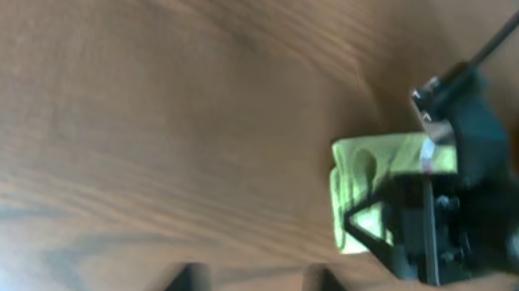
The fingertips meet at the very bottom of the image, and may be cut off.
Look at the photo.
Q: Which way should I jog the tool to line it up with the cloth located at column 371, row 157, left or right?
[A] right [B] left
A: [A]
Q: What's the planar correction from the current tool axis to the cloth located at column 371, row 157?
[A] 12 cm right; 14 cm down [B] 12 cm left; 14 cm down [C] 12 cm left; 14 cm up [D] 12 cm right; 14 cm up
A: [A]
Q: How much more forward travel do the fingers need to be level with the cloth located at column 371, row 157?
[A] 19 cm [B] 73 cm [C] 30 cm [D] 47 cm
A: [C]
